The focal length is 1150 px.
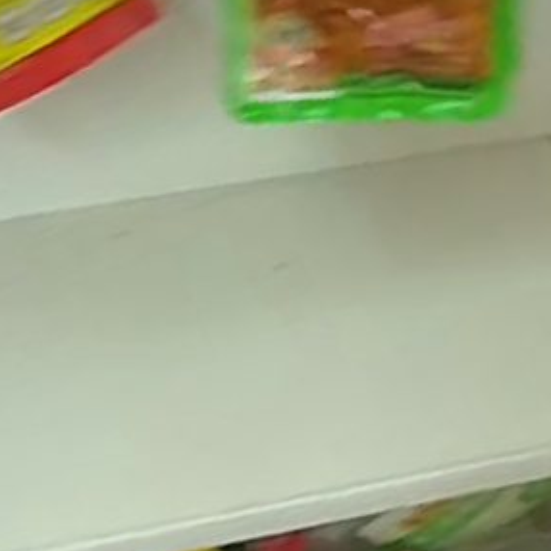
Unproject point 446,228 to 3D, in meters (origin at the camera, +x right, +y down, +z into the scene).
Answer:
(0.106, -0.030, 0.721)

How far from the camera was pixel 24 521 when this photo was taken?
0.66m

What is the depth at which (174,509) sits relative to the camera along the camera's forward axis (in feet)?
2.25

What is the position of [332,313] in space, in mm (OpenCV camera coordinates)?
(35, 23, 724)

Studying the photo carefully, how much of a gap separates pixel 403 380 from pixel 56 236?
237 mm

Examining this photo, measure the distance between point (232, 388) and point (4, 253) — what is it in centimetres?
16.8

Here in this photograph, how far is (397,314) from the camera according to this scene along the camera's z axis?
719 mm

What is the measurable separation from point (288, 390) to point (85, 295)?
0.14 m

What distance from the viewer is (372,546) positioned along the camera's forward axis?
32.02 inches

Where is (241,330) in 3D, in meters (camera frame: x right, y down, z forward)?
(-0.021, 0.034, 0.720)

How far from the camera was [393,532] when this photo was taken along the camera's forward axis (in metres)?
0.82

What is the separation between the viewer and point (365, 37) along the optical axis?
52.8 cm

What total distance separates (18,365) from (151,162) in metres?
0.18

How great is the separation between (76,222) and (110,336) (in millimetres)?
80

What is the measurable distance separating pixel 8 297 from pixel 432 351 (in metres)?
0.26

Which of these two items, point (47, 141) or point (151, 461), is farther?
point (47, 141)

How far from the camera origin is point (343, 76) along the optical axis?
53.6cm

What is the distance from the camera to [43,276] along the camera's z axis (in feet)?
2.36

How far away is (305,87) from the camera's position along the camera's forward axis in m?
0.53
